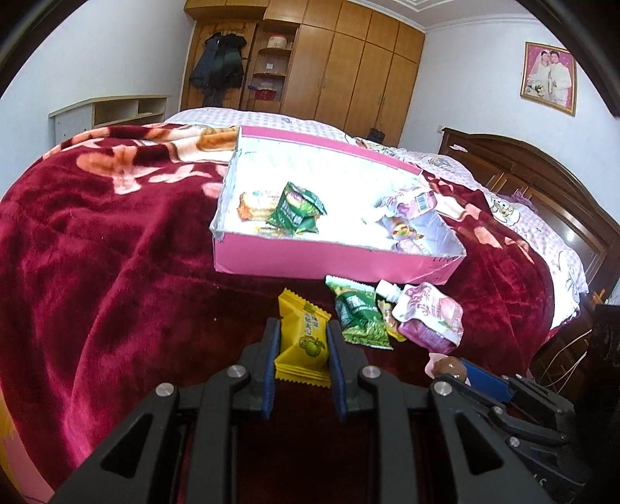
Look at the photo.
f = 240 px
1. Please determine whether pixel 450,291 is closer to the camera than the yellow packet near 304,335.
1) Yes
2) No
2)
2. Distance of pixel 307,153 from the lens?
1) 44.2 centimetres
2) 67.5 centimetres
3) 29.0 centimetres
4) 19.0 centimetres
3)
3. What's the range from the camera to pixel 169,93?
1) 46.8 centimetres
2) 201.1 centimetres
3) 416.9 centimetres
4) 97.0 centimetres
2)
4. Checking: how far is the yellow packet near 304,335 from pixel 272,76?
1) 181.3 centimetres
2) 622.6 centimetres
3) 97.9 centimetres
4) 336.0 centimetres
4)
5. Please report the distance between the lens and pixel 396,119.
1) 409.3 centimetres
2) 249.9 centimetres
2)
